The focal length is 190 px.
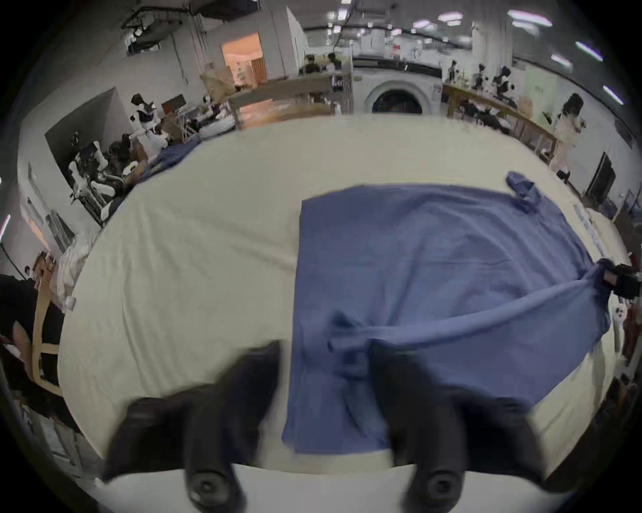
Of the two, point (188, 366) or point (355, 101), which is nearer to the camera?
point (188, 366)

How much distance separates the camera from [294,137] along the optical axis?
0.486 meters

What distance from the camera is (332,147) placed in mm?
408

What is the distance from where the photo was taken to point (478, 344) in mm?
118

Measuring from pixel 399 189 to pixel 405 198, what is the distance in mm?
19

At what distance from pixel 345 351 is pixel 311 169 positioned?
0.325 m

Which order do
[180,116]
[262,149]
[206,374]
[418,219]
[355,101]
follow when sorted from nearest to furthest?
1. [206,374]
2. [418,219]
3. [262,149]
4. [355,101]
5. [180,116]

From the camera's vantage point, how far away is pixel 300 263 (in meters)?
0.212

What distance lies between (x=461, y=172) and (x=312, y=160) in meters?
0.329

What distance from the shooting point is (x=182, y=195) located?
0.369 meters

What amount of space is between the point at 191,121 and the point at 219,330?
422.1 cm

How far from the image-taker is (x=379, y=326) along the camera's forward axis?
0.530 ft

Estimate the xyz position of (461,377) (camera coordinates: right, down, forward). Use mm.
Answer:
(106, 91, 98)

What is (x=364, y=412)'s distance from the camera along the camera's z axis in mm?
123

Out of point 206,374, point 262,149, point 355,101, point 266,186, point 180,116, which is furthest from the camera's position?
point 180,116

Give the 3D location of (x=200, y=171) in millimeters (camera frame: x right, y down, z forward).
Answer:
(-343, -245, 437)

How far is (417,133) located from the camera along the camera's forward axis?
45.5 centimetres

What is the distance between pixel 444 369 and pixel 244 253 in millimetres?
250

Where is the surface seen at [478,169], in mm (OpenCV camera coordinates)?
(379, -211, 325)

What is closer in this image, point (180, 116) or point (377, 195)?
point (377, 195)

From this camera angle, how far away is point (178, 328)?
0.600 ft

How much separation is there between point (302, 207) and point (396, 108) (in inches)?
47.61

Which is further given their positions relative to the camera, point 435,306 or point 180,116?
point 180,116
